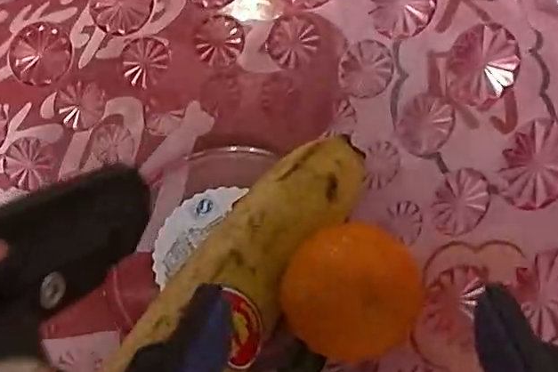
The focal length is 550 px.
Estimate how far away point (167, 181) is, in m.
0.215
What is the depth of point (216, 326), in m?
0.101
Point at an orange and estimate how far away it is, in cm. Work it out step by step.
Location: (352, 295)
Endpoints: (289, 263), (414, 321)
Size in pixels = √((414 - 289)² + (321 - 263)²) = 138 px
True size ≈ 3.9 cm
Distance from the camera = focal length · true size / size in pixels = 550 · 3.9 / 138 = 15.5 cm
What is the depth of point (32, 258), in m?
0.068
